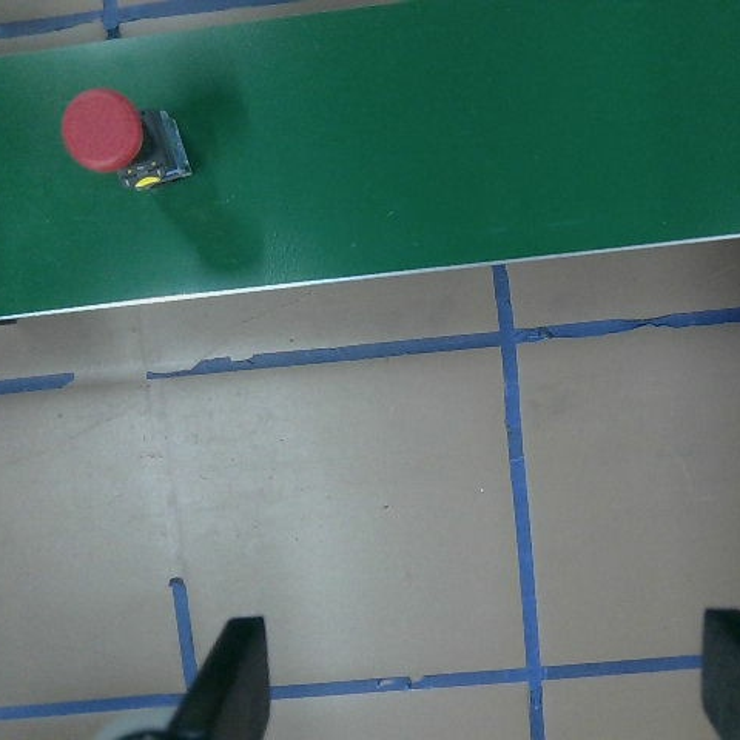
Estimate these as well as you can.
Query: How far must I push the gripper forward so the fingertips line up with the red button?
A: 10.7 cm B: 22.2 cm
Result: B
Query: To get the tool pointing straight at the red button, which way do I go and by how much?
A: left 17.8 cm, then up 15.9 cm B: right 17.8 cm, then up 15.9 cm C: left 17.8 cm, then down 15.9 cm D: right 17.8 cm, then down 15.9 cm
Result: A
